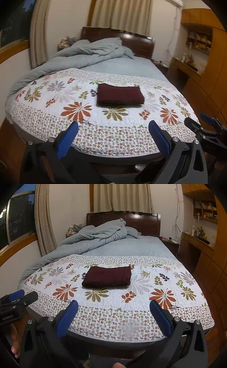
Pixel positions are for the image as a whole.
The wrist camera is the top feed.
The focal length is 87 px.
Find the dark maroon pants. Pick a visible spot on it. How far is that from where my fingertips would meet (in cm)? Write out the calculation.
Where the fingertips would meet: at (112, 118), depth ~ 13.1 cm
Dark maroon pants: at (120, 95), depth ~ 56.7 cm
Ahead = object depth - fingertip depth = 56.7 - 13.1 = 43.6 cm
Right of the fingertips ~ 4.5 cm
Down from the fingertips ~ -3.8 cm
Straight-line distance = sqrt(ahead**2 + right**2 + down**2) = sqrt(43.6**2 + 4.5**2 + (-3.8)**2) = 44.0 cm
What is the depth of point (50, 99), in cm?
47.0
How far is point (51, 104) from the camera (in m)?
0.438
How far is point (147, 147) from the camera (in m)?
0.346
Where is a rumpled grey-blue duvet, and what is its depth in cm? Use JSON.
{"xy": [85, 56], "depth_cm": 102.9}
